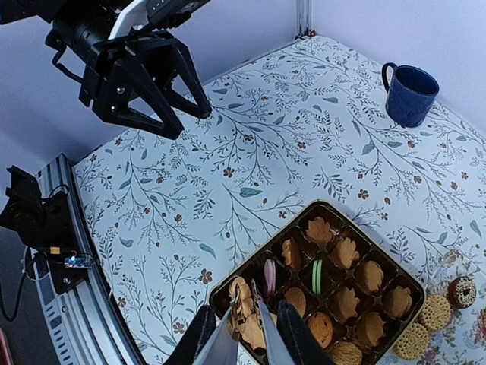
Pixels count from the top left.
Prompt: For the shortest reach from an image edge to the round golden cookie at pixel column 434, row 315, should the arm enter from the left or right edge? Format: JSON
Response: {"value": "right"}

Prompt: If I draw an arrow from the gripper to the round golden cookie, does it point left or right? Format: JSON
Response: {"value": "right"}

